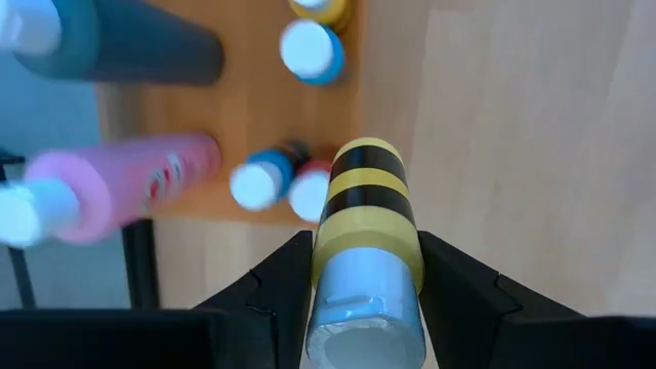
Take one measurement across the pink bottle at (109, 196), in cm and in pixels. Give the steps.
Physical span ≈ 4.7 cm
Opposite edges: (103, 147), (114, 230)
Span in pixels = sqrt((114 - 103)^2 + (230 - 147)^2) = 84 px
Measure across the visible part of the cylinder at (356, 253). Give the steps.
Physical span ≈ 2.8 cm
Opposite edges: (313, 253), (420, 253)
Span in pixels = 420 - 313 = 107 px
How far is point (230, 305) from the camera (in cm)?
5.9
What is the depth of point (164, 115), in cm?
29.4
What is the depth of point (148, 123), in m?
0.298
